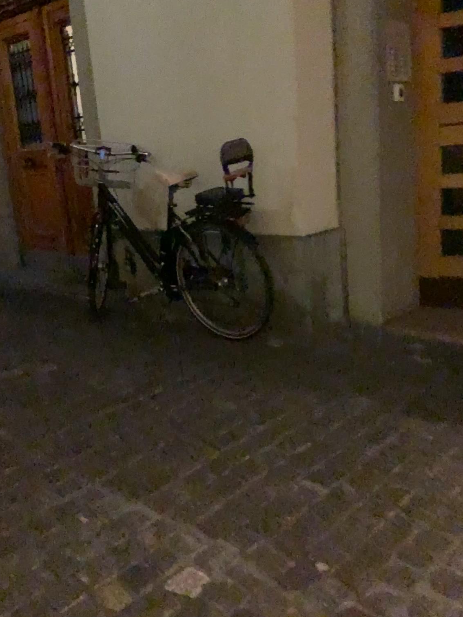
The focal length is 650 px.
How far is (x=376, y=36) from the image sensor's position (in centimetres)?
326

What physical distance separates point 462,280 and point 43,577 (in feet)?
9.01

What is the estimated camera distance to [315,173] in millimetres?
3301

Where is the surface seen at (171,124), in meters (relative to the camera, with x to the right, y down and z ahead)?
(-0.36, -1.09, 3.82)

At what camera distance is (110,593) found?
1.76m

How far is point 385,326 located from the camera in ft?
11.5

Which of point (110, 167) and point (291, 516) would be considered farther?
point (110, 167)

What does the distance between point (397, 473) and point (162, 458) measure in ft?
2.78

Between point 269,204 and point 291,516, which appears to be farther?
point 269,204

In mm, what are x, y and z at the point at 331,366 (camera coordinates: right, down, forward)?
(481, 281, 3135)

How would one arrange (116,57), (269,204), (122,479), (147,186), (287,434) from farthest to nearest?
(116,57) > (147,186) > (269,204) > (287,434) > (122,479)

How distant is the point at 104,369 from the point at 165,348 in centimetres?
38

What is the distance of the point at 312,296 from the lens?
347cm

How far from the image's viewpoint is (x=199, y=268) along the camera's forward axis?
373cm

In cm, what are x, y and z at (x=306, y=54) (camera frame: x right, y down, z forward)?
(37, -126, 316)

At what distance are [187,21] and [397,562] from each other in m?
2.98

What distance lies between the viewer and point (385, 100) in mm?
3348

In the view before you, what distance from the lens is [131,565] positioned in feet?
6.10

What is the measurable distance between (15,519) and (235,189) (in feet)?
6.53

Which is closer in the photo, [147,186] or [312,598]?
[312,598]

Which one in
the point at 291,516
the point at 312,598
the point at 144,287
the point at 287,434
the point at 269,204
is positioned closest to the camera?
the point at 312,598

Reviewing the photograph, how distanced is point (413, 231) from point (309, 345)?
0.94 m

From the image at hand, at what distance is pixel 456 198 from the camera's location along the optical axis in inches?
140
